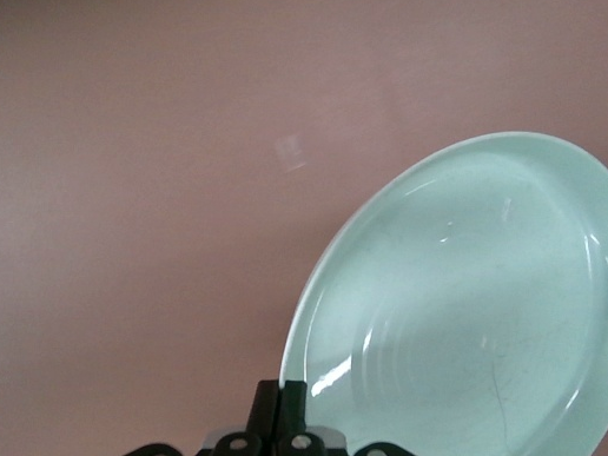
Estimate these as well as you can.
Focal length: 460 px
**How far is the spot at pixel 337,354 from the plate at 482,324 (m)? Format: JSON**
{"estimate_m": 0.058}

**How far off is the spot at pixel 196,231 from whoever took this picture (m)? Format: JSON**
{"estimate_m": 0.454}

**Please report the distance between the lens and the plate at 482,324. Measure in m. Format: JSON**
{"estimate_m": 0.174}

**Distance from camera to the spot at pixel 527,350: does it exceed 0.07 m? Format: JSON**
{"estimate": true}

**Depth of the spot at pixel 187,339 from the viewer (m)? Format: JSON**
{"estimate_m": 0.481}

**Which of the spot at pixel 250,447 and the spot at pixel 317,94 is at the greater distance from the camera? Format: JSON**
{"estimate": "spot at pixel 317,94"}

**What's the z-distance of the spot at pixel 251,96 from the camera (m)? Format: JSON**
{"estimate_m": 0.414}

